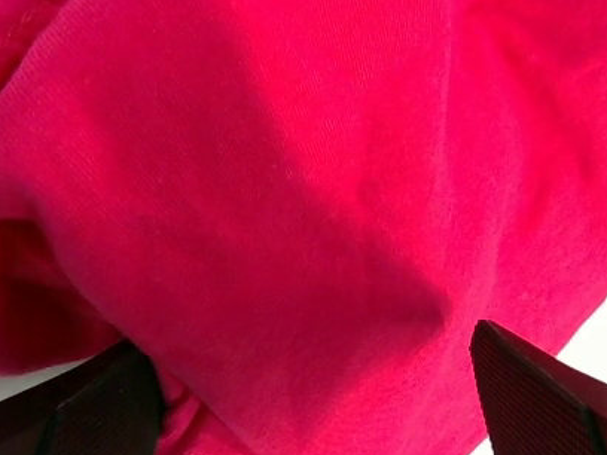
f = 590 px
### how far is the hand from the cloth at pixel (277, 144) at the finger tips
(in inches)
2.4 inches.

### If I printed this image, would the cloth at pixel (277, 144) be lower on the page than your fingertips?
No.

